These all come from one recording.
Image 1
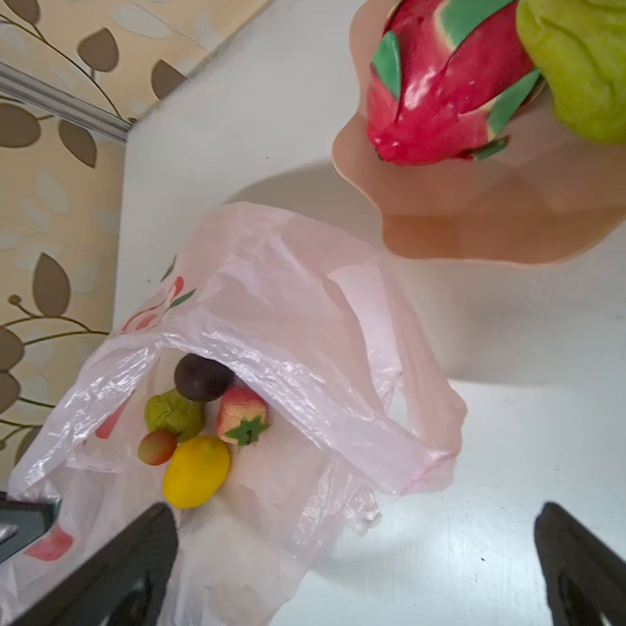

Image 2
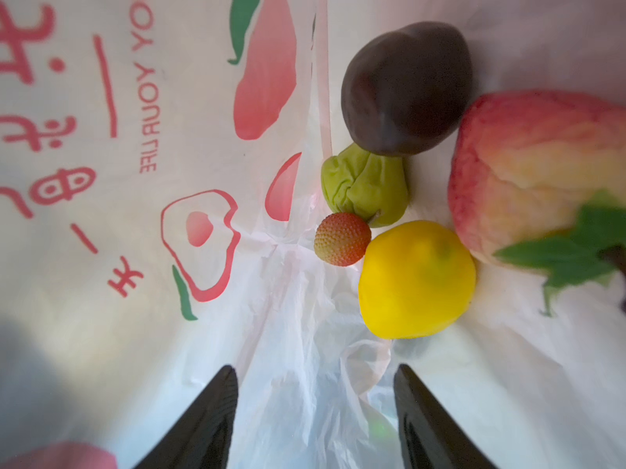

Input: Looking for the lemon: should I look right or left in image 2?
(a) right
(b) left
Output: a
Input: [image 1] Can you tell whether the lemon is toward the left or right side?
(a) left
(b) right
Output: a
